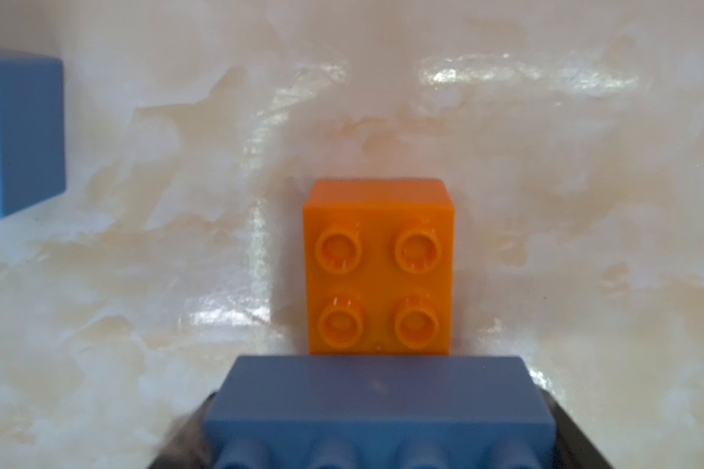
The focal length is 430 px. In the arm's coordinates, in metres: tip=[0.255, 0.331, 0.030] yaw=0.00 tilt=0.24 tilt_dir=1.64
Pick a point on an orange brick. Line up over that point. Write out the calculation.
Orange brick: pixel (377, 225)
Spot straight below the gripper: (370, 426)
Gap right in the image ≈ 0.001 m
Gap up in the image ≈ 0.042 m
Image right, in the arm's axes = (cos(yaw), sin(yaw)) = (cos(0.00), sin(0.00)) = (1.000, 0.000)
Image up, in the arm's axes = (-sin(yaw), cos(yaw)) = (0.000, 1.000)
Move = gap right × image right + gap up × image up = 0.001 × (1.000, 0.000) + 0.042 × (0.000, 1.000) = (0.001, 0.042) m
New position = tip + move = (0.255, 0.331) + (0.001, 0.042) = (0.256, 0.373) m
Length of the move = √(0.001² + 0.042²) = 0.042 m
Lined up to begin with (within 0.02 m)? 0.042 ≥ 0.02, so no
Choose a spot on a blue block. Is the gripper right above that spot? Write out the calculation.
Blue block: pixel (385, 462)
Spot straight below the gripper: (370, 426)
Gap right in the image ≈ 0.003 m
Gap up in the image ≈ 0.008 m (measured parallel to the ground, though from here the point appears below the landing spot)
Image right, in the arm's axes = (cos(yaw), sin(yaw)) = (cos(0.00), sin(0.00)) = (1.000, 0.000)
Image up, in the arm's axes = (-sin(yaw), cos(yaw)) = (0.000, 1.000)
Move = gap right × image right + gap up × image up = 0.003 × (1.000, 0.000) + 0.008 × (0.000, 1.000) = (0.003, 0.008) m
New position = tip + move = (0.255, 0.331) + (0.003, 0.008) = (0.258, 0.339) m
Length of the move = √(0.003² + 0.008²) = 0.009 m
Lined up (within 0.02 m)? 0.009 < 0.02, so yes
